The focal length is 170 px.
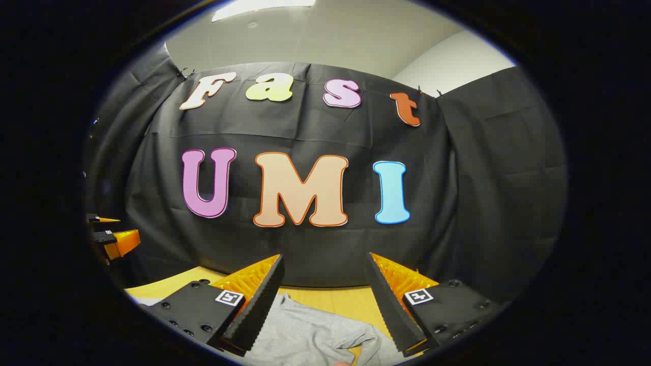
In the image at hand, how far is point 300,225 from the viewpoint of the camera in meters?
0.62

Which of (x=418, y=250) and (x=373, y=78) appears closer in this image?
(x=418, y=250)

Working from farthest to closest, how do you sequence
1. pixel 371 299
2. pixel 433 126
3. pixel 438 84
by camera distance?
pixel 438 84 → pixel 433 126 → pixel 371 299

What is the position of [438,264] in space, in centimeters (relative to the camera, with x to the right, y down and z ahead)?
(59.9, 47.0, 62.4)

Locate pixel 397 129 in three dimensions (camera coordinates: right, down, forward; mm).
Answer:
(391, -361, 784)

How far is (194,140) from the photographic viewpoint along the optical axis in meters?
0.55

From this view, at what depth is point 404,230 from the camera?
654 mm

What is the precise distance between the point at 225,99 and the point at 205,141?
27.5 centimetres

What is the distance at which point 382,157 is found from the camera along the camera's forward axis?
0.73 m

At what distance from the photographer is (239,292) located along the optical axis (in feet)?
0.22

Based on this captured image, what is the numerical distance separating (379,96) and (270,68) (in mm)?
698

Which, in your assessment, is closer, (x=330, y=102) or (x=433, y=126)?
(x=330, y=102)

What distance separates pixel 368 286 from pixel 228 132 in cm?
101.1

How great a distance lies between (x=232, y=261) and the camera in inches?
22.36

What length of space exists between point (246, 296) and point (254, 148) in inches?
26.59

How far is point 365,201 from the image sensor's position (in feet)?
2.21

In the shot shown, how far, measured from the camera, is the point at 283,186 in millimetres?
627

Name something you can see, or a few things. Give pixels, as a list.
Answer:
- garment [305,335]
